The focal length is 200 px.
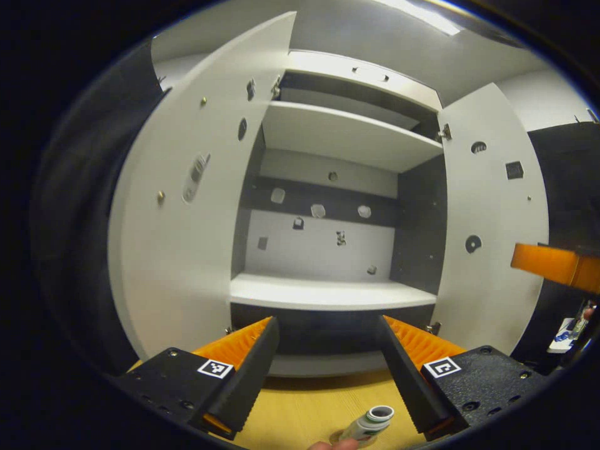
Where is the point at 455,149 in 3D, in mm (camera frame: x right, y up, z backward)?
(373, 220, -346)

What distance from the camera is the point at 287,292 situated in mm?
395

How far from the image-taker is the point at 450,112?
343 mm

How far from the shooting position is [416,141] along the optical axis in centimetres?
40.5

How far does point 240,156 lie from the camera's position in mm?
291

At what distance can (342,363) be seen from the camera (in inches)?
13.93

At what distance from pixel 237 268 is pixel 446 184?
0.587 m

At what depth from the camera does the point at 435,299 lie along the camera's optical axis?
359 millimetres

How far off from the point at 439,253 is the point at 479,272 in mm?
140

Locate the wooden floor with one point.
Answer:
(305, 412)

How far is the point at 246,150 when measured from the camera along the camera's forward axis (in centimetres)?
31.3

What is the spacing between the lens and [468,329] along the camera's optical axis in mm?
236

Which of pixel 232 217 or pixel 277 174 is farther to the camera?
pixel 277 174

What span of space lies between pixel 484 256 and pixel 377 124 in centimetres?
40.2

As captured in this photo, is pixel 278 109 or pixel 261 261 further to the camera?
pixel 261 261

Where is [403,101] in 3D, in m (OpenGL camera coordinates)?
(0.280, 0.413, -0.415)

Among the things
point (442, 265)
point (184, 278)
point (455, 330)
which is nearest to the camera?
point (184, 278)

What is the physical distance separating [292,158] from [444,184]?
1.501 feet
